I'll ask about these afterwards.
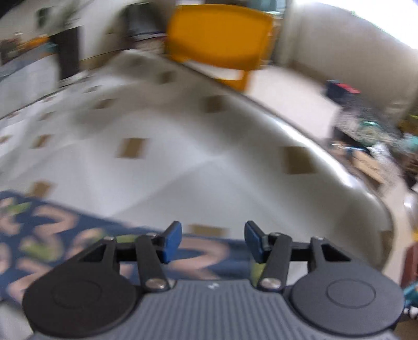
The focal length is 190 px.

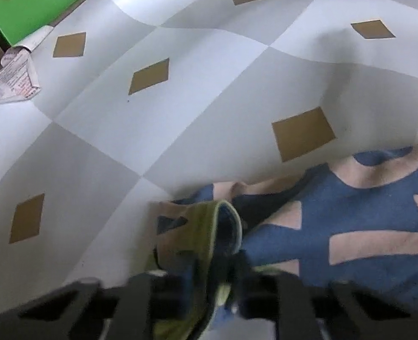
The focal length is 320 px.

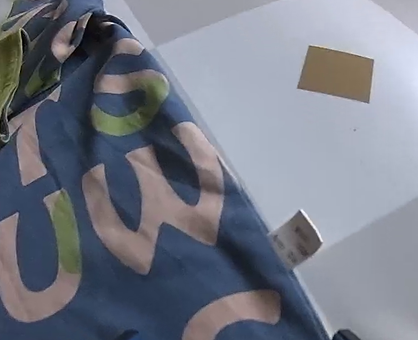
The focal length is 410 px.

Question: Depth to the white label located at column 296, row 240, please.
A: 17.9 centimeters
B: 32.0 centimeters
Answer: A

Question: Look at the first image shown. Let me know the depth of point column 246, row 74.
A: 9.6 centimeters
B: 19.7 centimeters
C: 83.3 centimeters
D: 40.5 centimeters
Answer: D

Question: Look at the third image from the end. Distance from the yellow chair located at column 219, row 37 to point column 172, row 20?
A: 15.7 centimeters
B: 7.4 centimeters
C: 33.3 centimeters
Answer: A

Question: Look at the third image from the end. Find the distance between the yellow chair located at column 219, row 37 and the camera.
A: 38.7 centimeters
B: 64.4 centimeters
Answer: A

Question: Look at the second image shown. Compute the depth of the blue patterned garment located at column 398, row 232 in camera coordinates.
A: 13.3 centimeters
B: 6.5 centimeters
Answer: A

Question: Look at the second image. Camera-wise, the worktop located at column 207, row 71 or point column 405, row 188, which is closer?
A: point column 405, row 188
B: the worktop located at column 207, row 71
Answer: A

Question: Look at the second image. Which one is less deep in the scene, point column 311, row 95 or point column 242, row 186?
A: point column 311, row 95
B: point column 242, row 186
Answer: B

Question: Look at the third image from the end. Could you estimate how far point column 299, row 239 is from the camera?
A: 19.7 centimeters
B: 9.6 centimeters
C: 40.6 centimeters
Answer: A

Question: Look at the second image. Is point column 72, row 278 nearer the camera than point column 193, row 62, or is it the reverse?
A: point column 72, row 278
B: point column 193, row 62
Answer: A

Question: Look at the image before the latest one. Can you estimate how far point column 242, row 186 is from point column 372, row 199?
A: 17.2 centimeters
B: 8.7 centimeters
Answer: B

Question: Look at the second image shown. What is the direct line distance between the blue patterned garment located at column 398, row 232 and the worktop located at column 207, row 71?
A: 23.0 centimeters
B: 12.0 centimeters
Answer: A

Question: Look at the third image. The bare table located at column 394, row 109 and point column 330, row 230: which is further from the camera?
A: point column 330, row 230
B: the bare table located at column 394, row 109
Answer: B

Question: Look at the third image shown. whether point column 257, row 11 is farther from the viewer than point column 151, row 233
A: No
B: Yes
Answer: B

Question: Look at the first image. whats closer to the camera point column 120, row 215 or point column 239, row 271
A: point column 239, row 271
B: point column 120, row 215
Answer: A

